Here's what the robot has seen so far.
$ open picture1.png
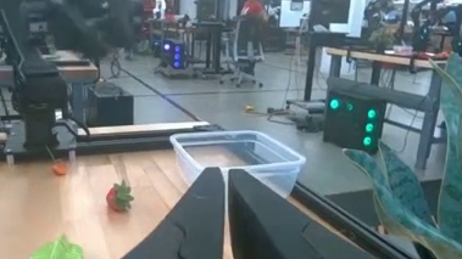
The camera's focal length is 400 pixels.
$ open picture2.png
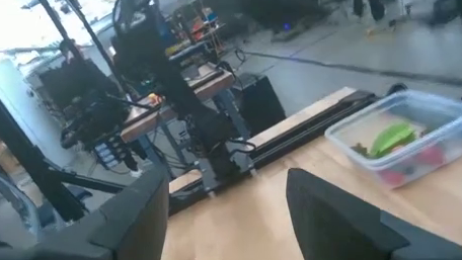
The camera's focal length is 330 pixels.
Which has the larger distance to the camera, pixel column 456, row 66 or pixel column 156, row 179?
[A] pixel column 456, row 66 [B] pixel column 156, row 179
[A]
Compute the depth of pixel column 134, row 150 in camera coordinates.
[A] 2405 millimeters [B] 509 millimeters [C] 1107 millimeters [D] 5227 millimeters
[A]
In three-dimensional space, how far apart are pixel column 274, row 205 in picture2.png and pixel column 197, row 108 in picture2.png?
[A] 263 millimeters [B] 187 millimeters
[A]
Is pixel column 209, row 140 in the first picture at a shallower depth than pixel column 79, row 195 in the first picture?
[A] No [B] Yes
[A]
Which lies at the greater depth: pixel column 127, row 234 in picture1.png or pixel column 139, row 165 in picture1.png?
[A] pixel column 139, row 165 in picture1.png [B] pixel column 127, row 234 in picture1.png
[A]
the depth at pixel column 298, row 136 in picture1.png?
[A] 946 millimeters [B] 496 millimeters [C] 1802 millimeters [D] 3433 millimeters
[D]
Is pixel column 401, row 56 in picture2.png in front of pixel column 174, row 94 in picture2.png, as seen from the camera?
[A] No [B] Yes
[A]
